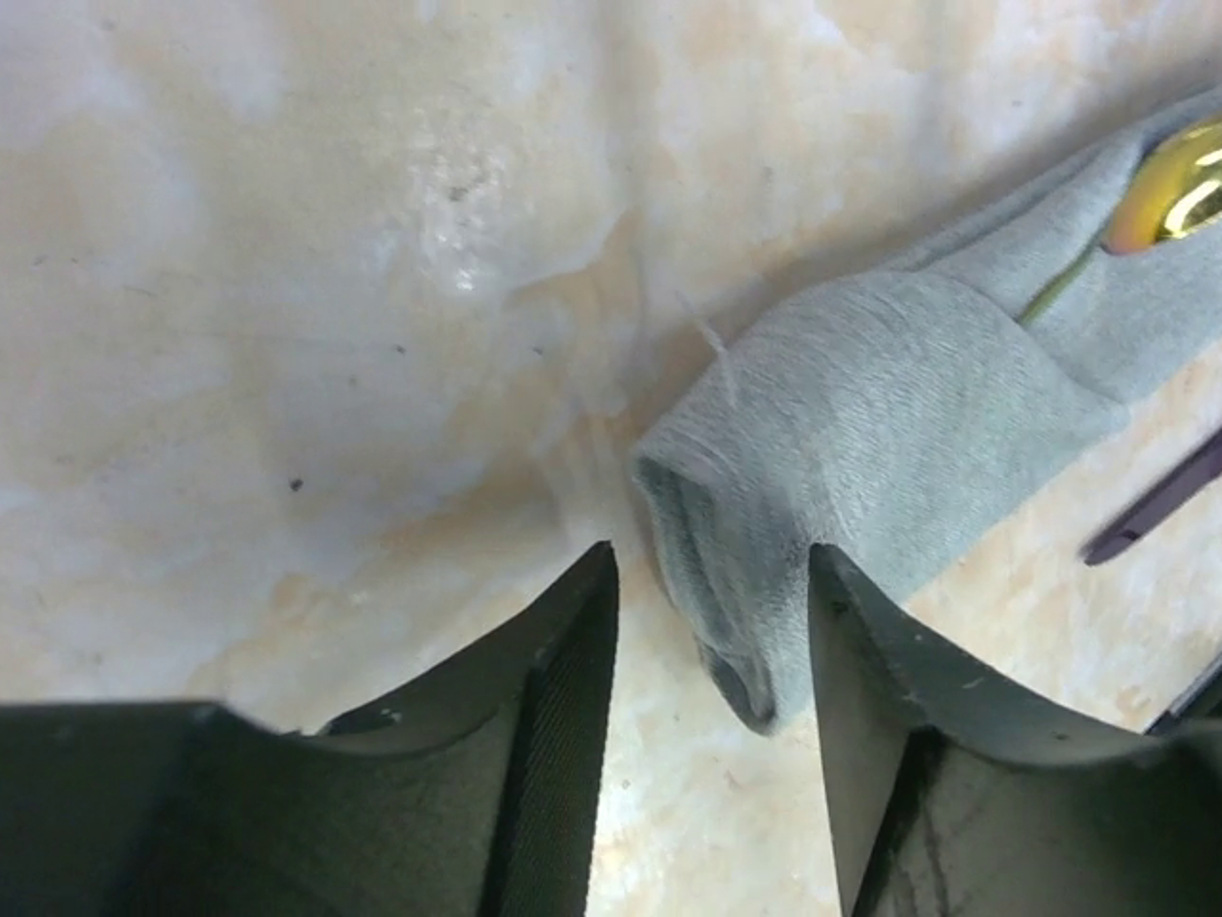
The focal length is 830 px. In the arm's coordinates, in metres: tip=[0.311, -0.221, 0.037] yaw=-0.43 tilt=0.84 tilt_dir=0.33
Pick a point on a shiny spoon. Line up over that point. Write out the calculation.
Shiny spoon: pixel (1221, 161)
Spot straight below the gripper: (714, 565)
Gap right in the picture ≈ 0.159 m
Gap up in the picture ≈ 0.072 m
Picture right, in the arm's axes = (cos(yaw), sin(yaw)) = (cos(-0.43), sin(-0.43)) = (0.909, -0.417)
Picture up, in the arm's axes = (-sin(yaw), cos(yaw)) = (0.417, 0.909)
Move = gap right * picture right + gap up * picture up = 0.159 * (0.909, -0.417) + 0.072 * (0.417, 0.909) = (0.175, -0.001) m
Goal = tip + move = (0.311, -0.221) + (0.175, -0.001) = (0.486, -0.222) m
Distance to move = sqrt(0.175^2 + (-0.001)^2) = 0.175 m
Lined up already (within 0.02 m)? 0.175 >= 0.02, so no
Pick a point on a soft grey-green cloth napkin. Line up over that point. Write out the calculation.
Soft grey-green cloth napkin: pixel (888, 411)
Spot straight below the gripper: (714, 565)
Gap right in the picture ≈ 0.035 m
Gap up in the picture ≈ 0.025 m
Picture right, in the arm's axes = (cos(yaw), sin(yaw)) = (cos(-0.43), sin(-0.43)) = (0.909, -0.417)
Picture up, in the arm's axes = (-sin(yaw), cos(yaw)) = (0.417, 0.909)
Move = gap right * picture right + gap up * picture up = 0.035 * (0.909, -0.417) + 0.025 * (0.417, 0.909) = (0.042, 0.008) m
Goal = tip + move = (0.311, -0.221) + (0.042, 0.008) = (0.353, -0.213) m
Distance to move = sqrt(0.042^2 + 0.008^2) = 0.043 m
Lined up already (within 0.02 m)? 0.043 >= 0.02, so no
